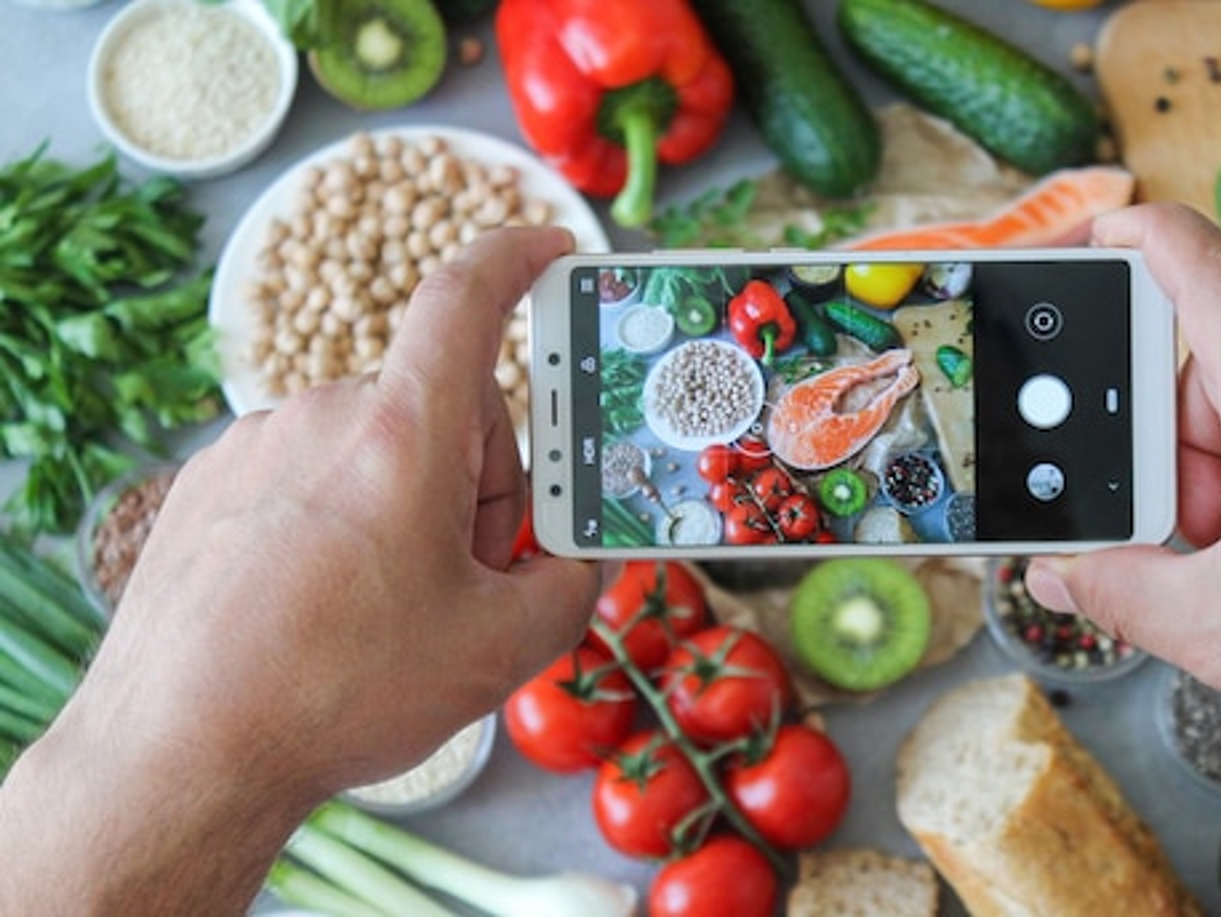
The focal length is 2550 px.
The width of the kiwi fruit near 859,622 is 49 mm.
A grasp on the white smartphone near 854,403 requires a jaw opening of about 86 mm.
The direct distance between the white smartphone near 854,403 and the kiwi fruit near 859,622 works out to 162 mm.
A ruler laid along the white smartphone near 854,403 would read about 184 mm.
